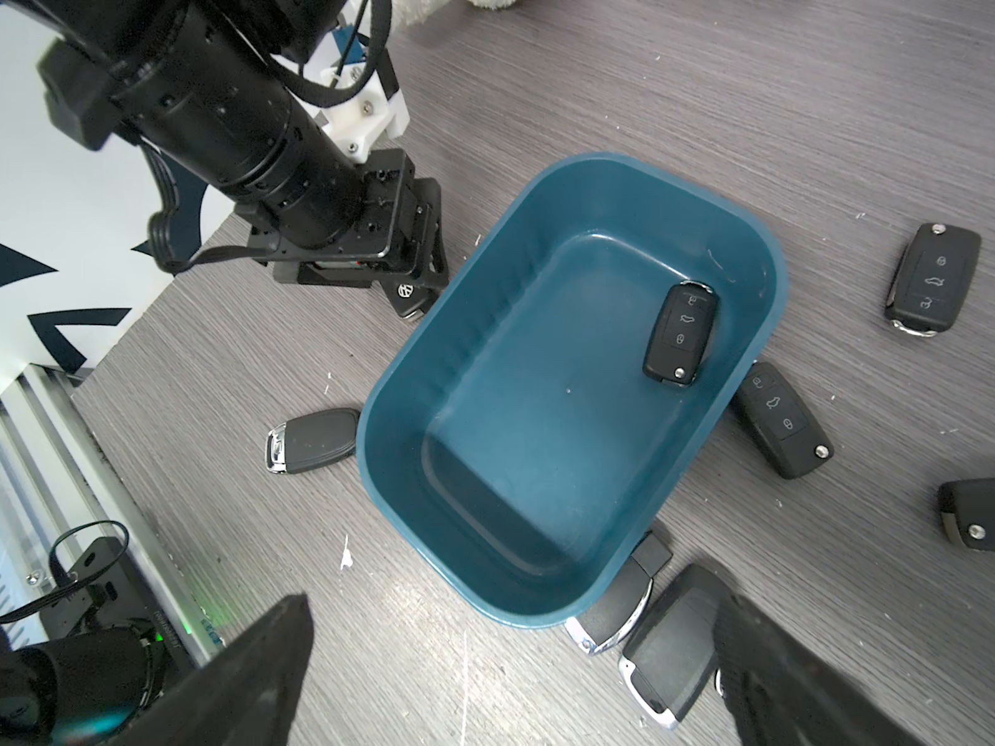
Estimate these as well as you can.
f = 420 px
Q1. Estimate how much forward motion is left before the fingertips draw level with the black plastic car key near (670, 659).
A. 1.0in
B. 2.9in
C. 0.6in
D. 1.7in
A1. B

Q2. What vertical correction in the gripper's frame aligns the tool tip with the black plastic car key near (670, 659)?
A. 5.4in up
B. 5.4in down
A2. B

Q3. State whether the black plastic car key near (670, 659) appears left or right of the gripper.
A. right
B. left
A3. A

